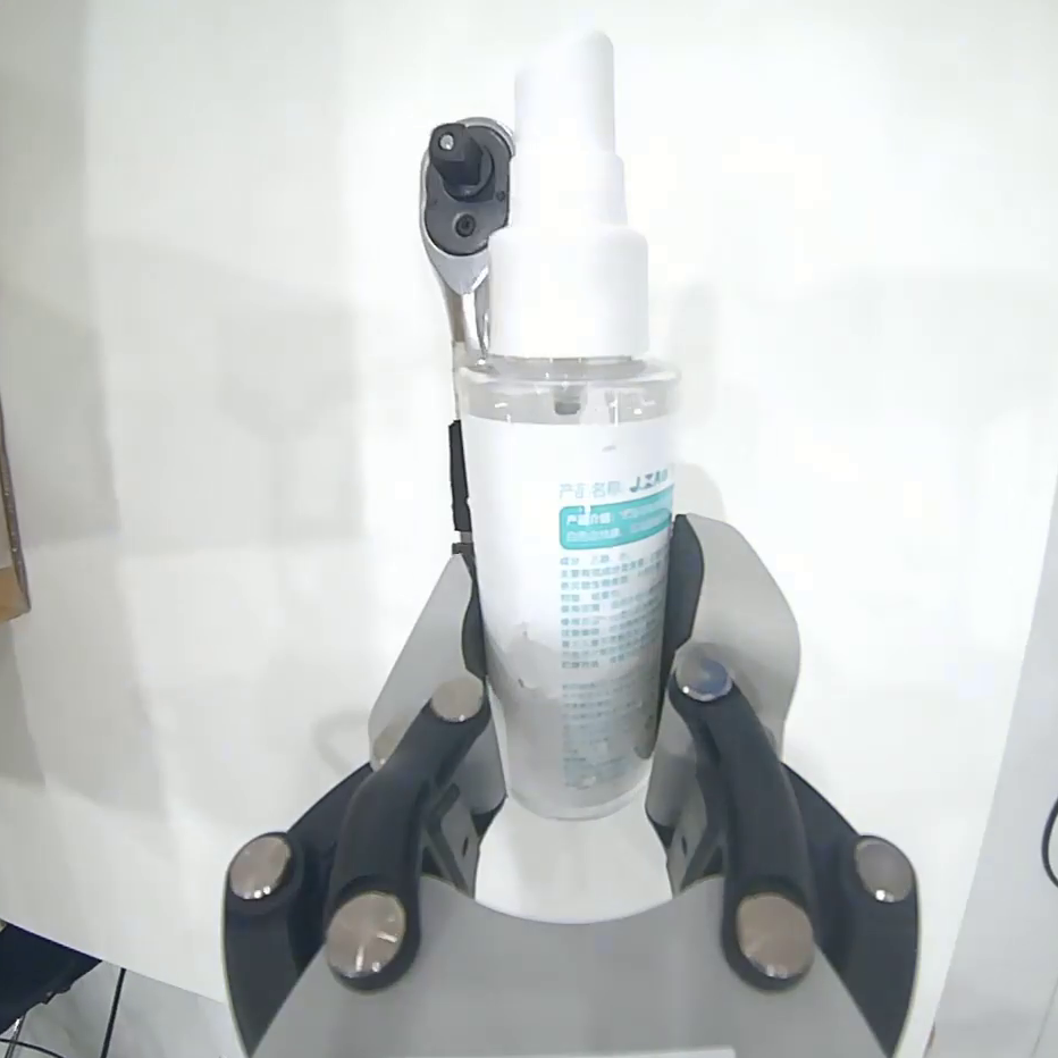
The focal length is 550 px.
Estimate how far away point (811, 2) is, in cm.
13.9
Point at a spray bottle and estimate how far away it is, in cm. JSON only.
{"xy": [564, 404], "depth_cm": 8.0}
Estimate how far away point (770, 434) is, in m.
0.162
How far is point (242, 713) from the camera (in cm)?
21.8
